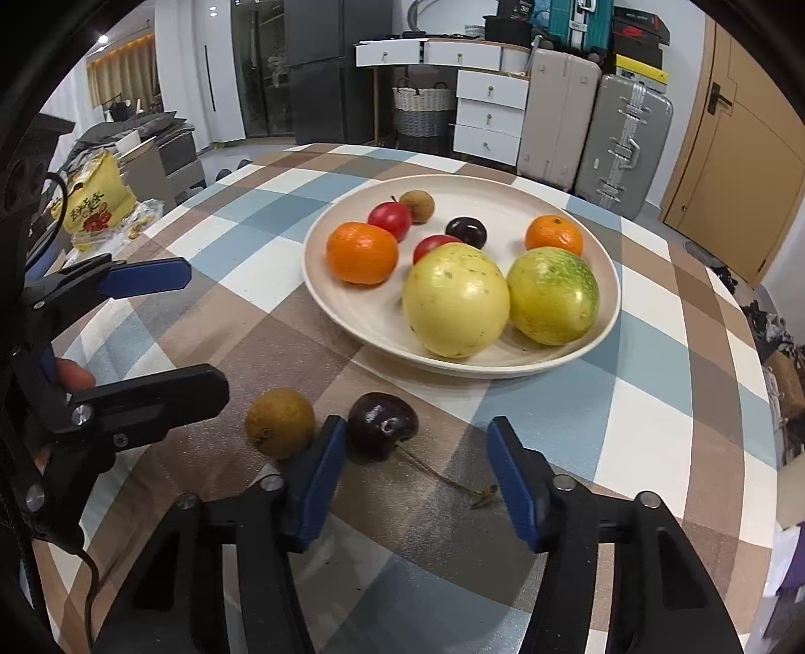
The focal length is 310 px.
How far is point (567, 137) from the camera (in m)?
1.085
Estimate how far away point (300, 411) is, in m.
0.117
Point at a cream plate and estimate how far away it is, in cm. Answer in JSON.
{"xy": [363, 312], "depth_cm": 17.7}
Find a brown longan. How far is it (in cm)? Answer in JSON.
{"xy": [279, 422], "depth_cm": 11.0}
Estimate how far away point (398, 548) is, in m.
0.106
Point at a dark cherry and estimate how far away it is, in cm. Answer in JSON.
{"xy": [382, 425], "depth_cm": 11.9}
